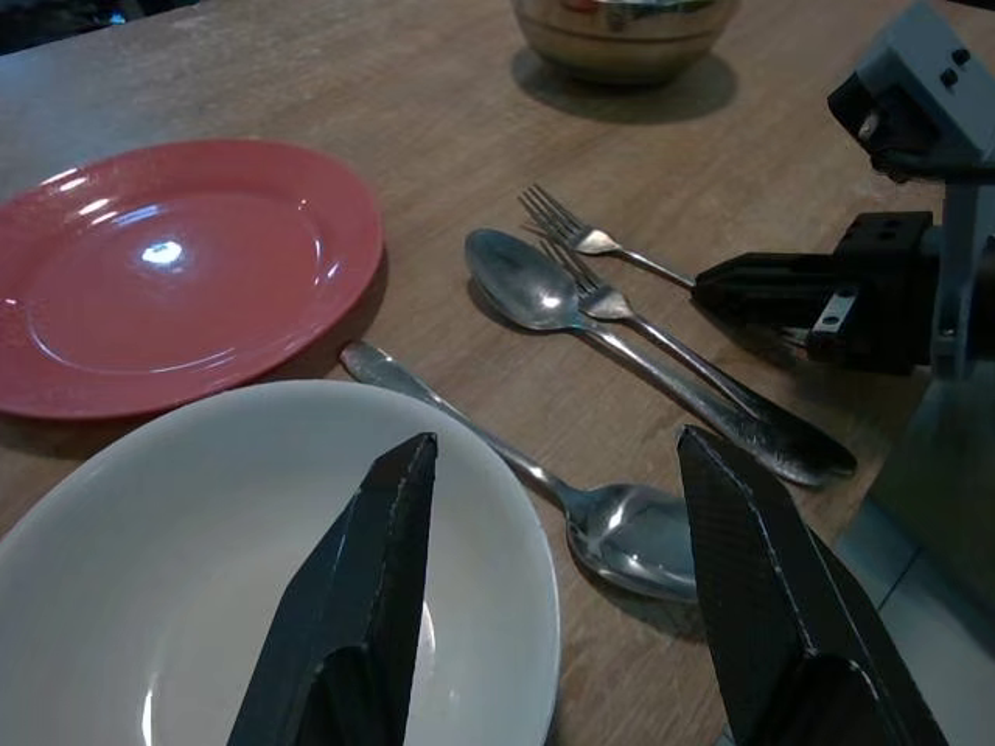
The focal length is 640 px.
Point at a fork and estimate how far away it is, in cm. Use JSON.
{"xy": [585, 240], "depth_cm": 32.7}
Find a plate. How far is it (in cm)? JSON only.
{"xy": [167, 271], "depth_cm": 29.9}
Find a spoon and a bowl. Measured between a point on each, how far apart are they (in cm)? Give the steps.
Spoon: at (526, 286), depth ~ 28.8 cm
Bowl: at (641, 42), depth ~ 39.0 cm
Offset in the image plane ~ 18.1 cm
Depth offset = 39.0 - 28.8 = 10.2 cm
Straight-line distance = sqrt(offset in the image plane**2 + depth offset**2) = sqrt(18.1**2 + 10.2**2) = 20.8 cm
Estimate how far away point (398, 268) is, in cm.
31.2
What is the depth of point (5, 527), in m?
0.206
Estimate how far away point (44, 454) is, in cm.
23.0
